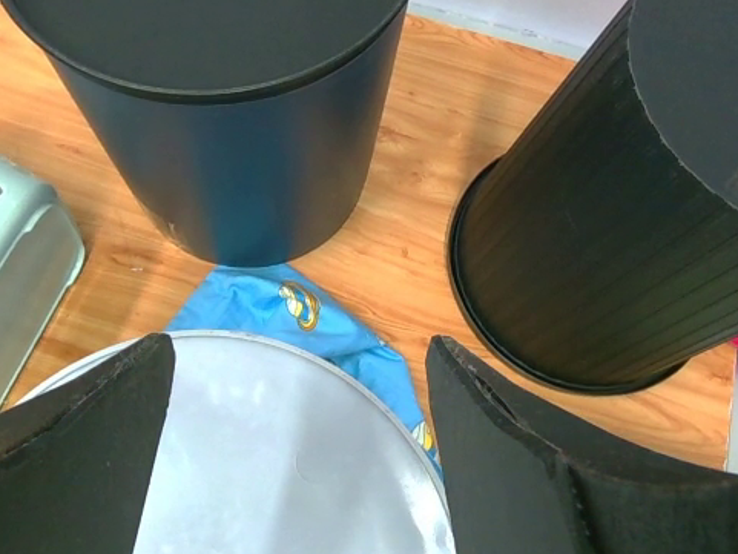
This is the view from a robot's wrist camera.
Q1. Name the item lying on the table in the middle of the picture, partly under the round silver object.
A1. It is a bright blue cloth with a yellow and white printed design.

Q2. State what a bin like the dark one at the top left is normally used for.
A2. Holding rubbish

Q3. I'd like to know how much farther pixel column 602, row 412 is than the black ribbed bin at column 635, row 169 from where the camera is. Give it in m. Number only.
A3. 0.22

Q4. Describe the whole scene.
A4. Two dark, bin-like containers stand on a wood-grain surface, one at the top left and a ribbed one at the right. A blue patterned cloth lies between them, partly covered by a large round silver object at the bottom. Two dark gripper fingers reach in from the lower edge, and part of a pale grey-green object shows at the left.

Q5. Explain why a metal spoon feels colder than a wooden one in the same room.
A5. Metal conducts heat away from your hand faster than wood does.

Q6. Less than 0.4 m from the camera: is that where the blue cloth at column 299, row 310 is? Return a boolean.
A6. false

